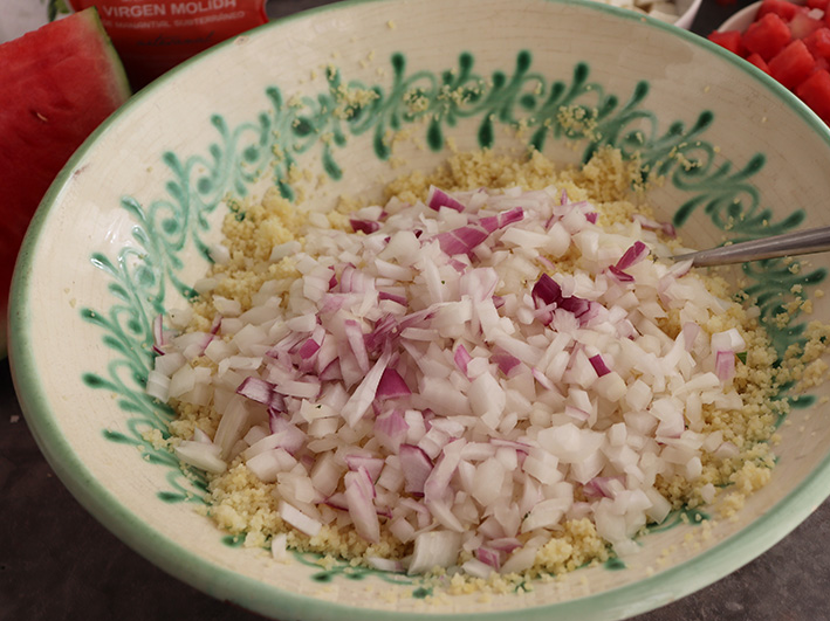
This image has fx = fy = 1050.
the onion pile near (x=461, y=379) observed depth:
14.5 in
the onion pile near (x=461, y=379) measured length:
8.3 in
